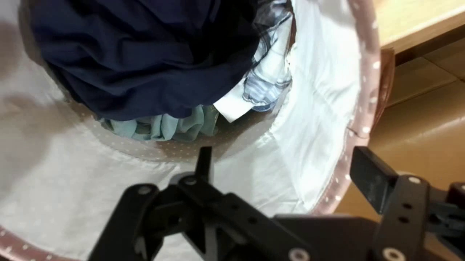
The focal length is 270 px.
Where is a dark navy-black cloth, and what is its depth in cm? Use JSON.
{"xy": [145, 69], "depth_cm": 31.6}
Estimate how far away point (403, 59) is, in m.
1.06
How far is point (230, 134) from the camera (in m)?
0.48
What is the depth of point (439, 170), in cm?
88.9
